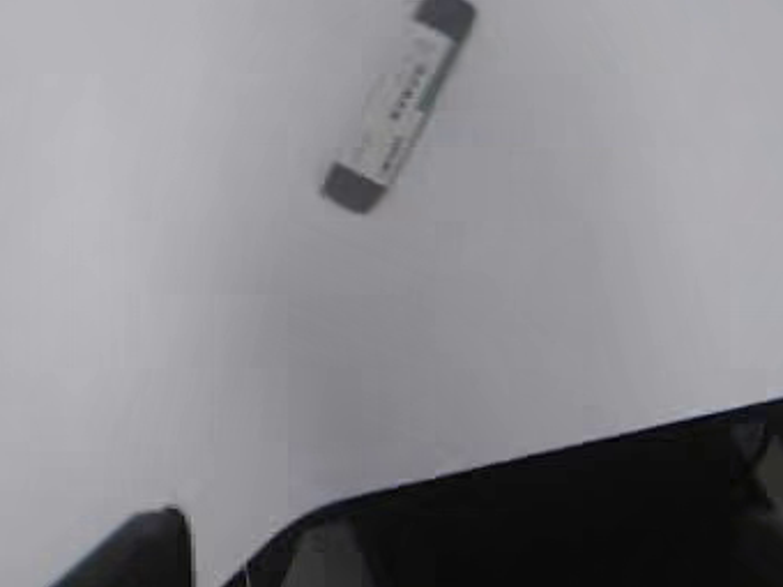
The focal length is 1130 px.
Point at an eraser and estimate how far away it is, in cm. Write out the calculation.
Position in the image: (406, 90)
Endpoints: (376, 87), (427, 114)
Size in the image = √((427 − 376)² + (114 − 87)²) = 58 px
Physical size ≈ 1.6 cm
Distance = focal length × physical size ÷ size in the image = 1130 × 1.6 ÷ 58 = 31.2 cm
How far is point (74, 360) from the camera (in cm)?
31.6
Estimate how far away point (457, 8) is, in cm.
30.9
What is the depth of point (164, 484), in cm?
32.5
